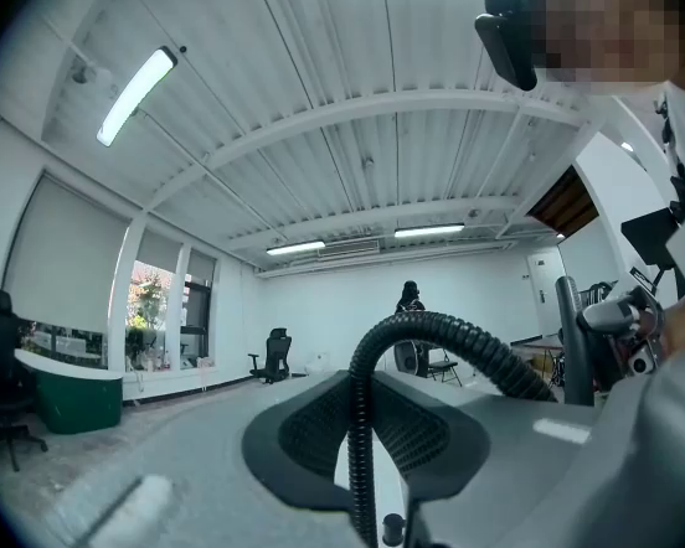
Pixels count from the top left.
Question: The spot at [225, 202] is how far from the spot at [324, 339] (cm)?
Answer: approximately 312.6 cm

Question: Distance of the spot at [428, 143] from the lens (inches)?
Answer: approximately 63.8 in

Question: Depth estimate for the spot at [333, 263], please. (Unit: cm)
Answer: approximately 391.9 cm

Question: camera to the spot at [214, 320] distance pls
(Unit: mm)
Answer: approximately 3162 mm

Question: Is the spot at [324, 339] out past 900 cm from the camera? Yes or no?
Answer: no

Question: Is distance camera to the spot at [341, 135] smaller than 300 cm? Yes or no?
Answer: yes

